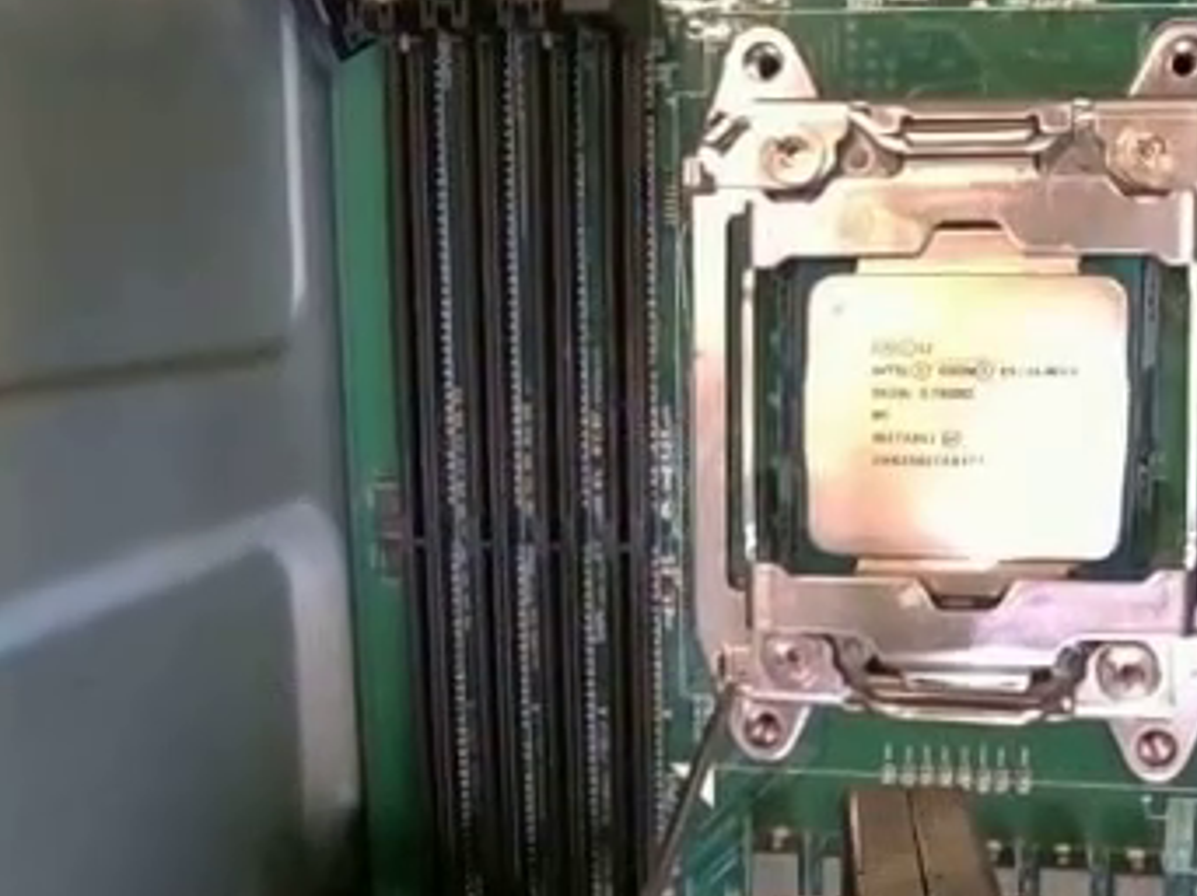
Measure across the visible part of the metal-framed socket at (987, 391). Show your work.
Actual size ≈ 8.4 cm
Edge pixels: (983, 106), (993, 722)
Size in pixels = √((993 - 983)² + (722 - 106)²) = 616 px
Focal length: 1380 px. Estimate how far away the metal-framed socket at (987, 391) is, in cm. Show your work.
Distance from the camera = focal length · actual size / size in pixels = 1380 · 8.4 / 616 = 18.8 cm
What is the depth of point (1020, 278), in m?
0.183
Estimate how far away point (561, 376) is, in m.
0.198
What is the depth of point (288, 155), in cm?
19.2
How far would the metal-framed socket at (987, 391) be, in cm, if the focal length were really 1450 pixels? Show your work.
Distance from the camera = focal length · actual size / size in pixels = 1450 · 8.4 / 616 = 19.8 cm
